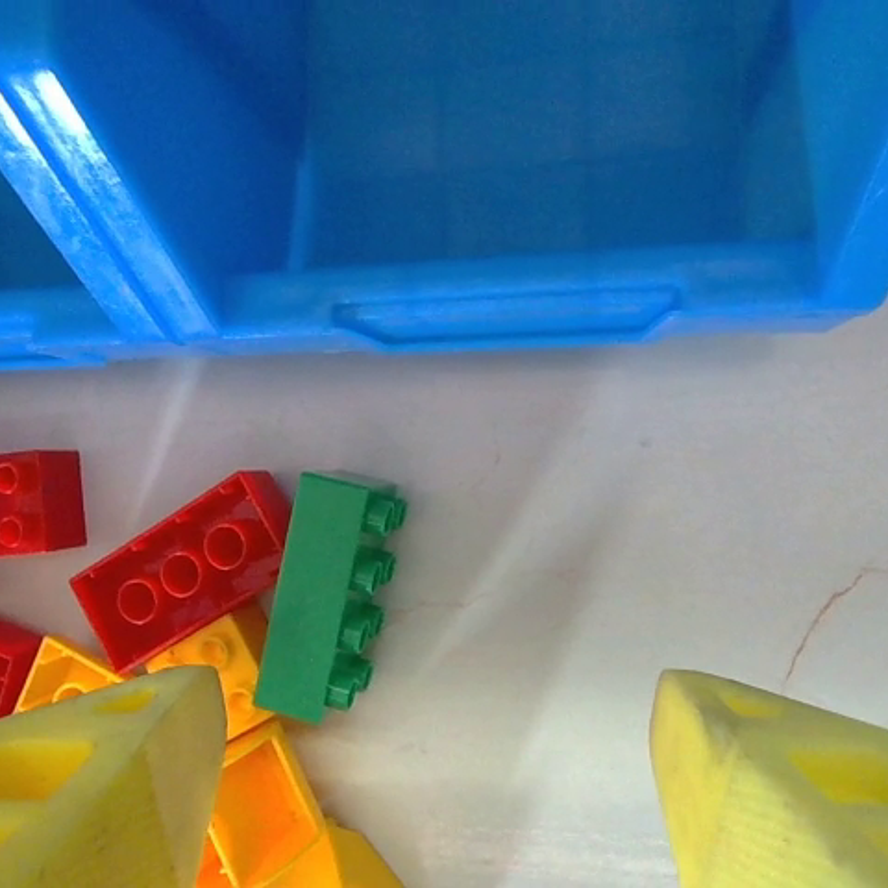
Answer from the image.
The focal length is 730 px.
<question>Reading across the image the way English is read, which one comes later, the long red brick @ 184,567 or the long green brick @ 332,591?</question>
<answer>the long green brick</answer>
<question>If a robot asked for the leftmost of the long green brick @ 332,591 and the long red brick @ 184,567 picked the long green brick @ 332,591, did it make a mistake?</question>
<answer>yes</answer>
